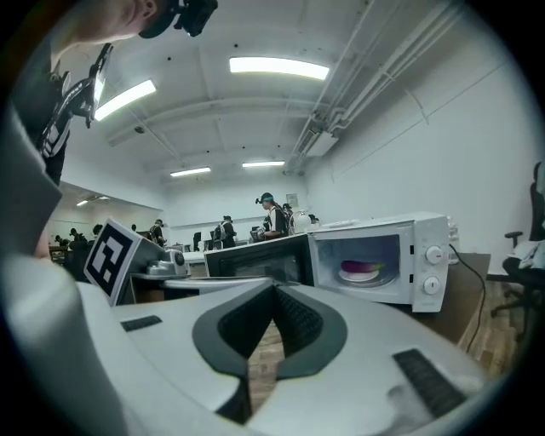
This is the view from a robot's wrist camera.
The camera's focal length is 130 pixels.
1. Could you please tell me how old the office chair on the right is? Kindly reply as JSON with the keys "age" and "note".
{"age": null, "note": "Sorry, the chair's age can't be told from the photo."}
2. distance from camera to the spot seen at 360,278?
0.4 m
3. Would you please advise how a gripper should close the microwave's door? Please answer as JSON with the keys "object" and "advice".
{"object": "microwave door", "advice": "Please check that nothing sticks out of the opening, then push gently near the door's free edge and swing it along its hinge until it latches."}
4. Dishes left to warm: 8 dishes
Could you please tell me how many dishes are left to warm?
8 dishes
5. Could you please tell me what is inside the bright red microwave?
The microwave is white, not red; a purple and yellow-green item is inside.
